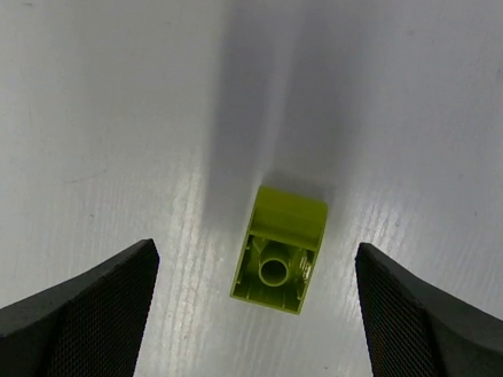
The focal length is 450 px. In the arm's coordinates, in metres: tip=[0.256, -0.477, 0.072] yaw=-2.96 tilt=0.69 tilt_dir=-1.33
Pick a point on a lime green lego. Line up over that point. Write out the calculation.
Lime green lego: at (280, 250)
Going straight down, the gripper lands at: (262, 224)
Offset right in the image ≈ 0.007 m
Offset up in the image ≈ -0.011 m
Image right, in the arm's axes = (cos(yaw), sin(yaw)) = (cos(-2.96), sin(-2.96)) = (-0.984, -0.181)
Image up, in the arm's axes = (-sin(yaw), cos(yaw)) = (0.181, -0.984)
Move = offset right × image right + offset up × image up = 0.007 × (-0.984, -0.181) + (-0.011) × (0.181, -0.984) = (-0.009, 0.010) m
New position = tip + move = (0.256, -0.477) + (-0.009, 0.010) = (0.247, -0.467) m
Distance to move = √((-0.009)² + 0.010²) = 0.013 m
Lined up already (within 0.02 m)? 0.013 < 0.02, so yes
